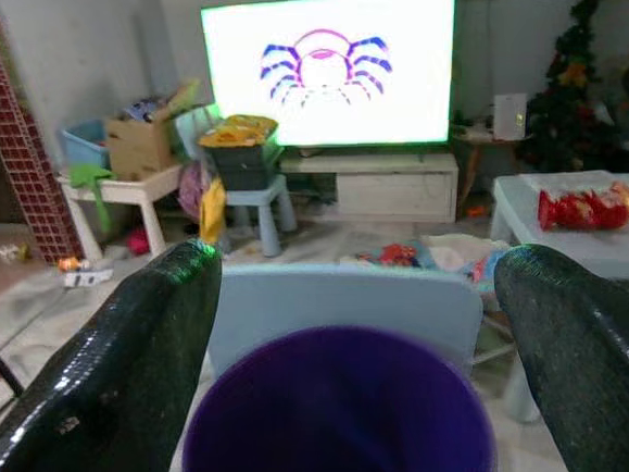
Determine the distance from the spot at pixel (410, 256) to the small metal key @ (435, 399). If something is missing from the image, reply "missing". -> missing
What distance is the bin @ (334, 417) from the camera at? If something is missing from the image, reply "missing". -> roughly 573 mm
